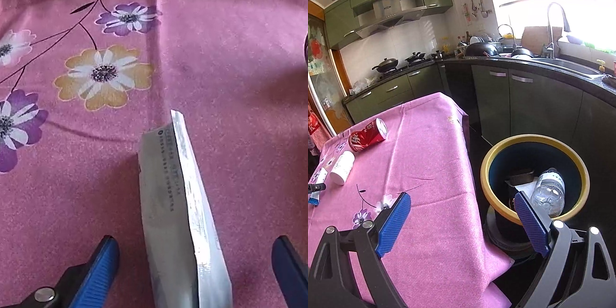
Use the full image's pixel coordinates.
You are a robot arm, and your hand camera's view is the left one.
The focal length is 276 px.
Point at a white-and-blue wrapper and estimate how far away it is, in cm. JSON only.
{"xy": [181, 237], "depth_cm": 10.5}
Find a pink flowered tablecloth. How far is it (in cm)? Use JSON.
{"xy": [219, 27], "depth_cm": 22.6}
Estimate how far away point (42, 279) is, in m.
0.11
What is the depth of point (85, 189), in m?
0.13
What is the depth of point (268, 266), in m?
0.12
